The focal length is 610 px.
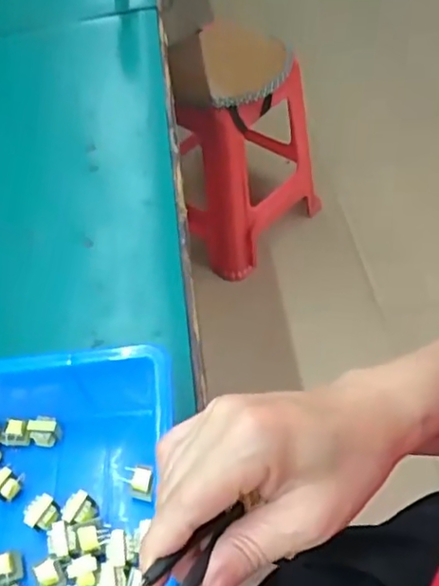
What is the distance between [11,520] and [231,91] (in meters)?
1.332

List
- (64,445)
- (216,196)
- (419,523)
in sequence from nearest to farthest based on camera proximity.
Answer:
(64,445) < (419,523) < (216,196)

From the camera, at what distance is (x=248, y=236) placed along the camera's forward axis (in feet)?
4.628

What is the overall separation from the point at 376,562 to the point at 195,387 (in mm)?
170

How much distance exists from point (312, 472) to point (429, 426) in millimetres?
72

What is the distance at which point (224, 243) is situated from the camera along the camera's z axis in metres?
1.379

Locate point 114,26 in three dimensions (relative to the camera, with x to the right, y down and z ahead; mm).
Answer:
(-136, -345, 774)

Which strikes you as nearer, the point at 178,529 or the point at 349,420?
the point at 178,529

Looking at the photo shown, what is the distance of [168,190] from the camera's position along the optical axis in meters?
0.563

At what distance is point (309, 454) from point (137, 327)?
235mm

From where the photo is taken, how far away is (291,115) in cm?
134.6

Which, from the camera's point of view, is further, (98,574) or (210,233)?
(210,233)

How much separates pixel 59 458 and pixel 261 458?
20.3 centimetres

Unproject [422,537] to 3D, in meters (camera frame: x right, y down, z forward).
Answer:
(0.143, 0.173, 0.442)

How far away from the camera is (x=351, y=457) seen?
0.258 m

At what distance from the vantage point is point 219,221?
4.421 ft

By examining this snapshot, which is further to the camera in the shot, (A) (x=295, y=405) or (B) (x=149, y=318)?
(B) (x=149, y=318)

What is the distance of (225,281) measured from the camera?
4.582ft

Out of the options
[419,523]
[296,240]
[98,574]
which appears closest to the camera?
[98,574]

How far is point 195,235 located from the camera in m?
1.342

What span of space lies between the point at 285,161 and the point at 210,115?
469 mm

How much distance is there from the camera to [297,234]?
148.8 centimetres

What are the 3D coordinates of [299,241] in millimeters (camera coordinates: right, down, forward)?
(191, -126, 1487)
